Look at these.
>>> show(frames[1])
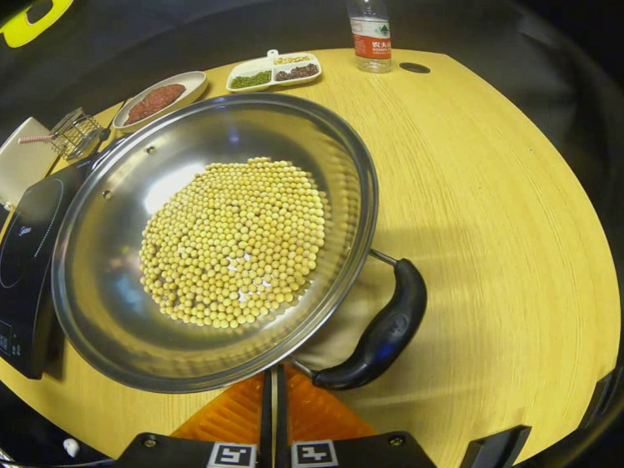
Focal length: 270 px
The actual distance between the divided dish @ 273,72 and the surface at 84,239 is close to 41.4 centimeters.
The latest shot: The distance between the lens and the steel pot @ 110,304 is 16.5 centimeters.
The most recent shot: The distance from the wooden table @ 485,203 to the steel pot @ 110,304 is 36.1 centimeters.
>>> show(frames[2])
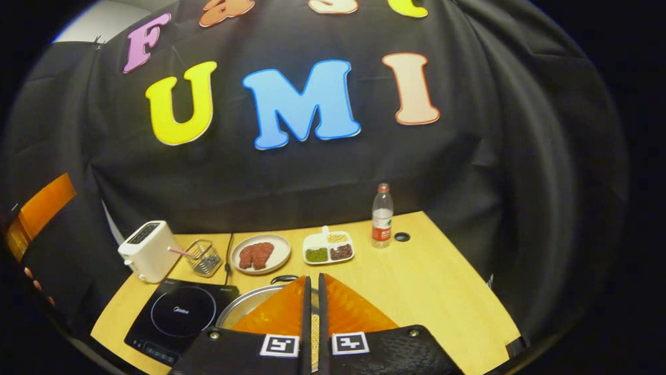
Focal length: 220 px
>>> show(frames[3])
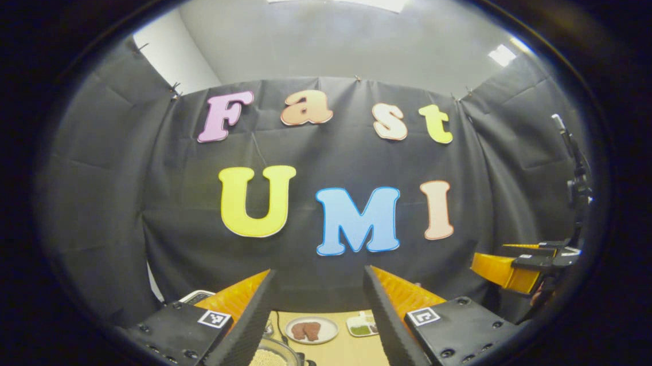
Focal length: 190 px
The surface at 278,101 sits 89.1 centimeters from the camera.
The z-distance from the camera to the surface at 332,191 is 79.3 centimeters.
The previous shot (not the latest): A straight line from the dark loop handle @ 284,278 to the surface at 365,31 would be 92.3 centimeters long.
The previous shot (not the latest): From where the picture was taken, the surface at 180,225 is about 73.1 centimeters away.
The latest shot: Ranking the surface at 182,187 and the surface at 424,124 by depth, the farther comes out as the surface at 424,124.
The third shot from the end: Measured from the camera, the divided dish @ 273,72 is 38.8 centimeters away.
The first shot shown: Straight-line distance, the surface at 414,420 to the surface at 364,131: 33.5 centimeters.
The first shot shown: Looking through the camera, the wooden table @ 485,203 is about 23.2 centimeters away.
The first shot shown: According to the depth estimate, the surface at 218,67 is 48.0 centimeters from the camera.
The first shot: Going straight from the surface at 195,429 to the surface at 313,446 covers 4.7 centimeters.
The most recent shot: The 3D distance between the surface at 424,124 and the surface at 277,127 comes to 83.6 centimeters.
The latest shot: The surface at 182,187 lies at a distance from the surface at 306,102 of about 82.1 centimeters.
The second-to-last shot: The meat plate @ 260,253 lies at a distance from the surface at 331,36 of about 84.5 centimeters.
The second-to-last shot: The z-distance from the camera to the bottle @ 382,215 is 60.2 centimeters.
